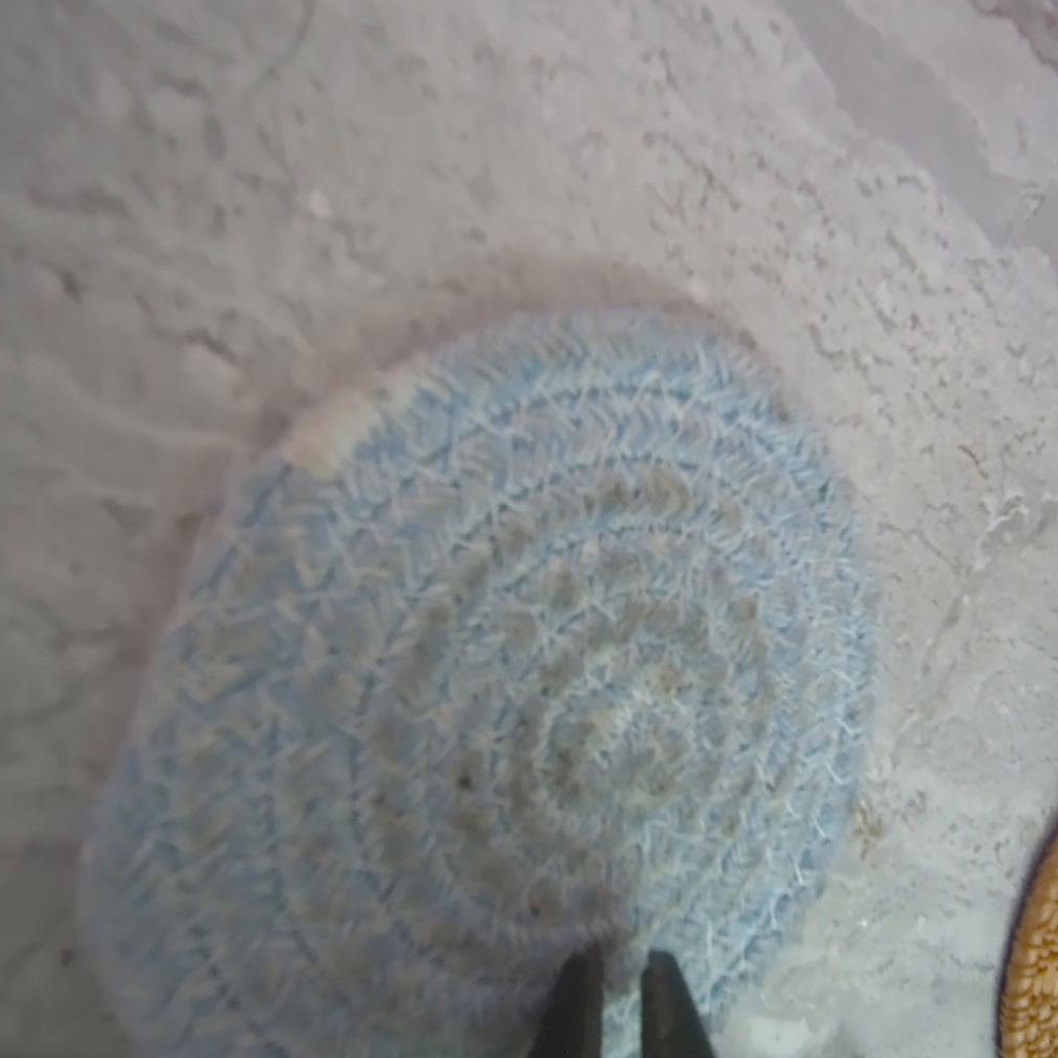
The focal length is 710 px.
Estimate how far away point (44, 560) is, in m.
0.065
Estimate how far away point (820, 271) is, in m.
0.107
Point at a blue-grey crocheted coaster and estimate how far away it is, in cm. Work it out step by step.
Pixel: (494, 666)
Edges: (79, 904), (866, 550)
Size in the image = sqrt((866 - 79)**2 + (904 - 550)**2) = 863 px
Actual size ~ 11.3 cm
Depth = focal length * actual size / size in the image = 710 * 11.3 / 863 = 9.3 cm
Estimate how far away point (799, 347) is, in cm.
10.7
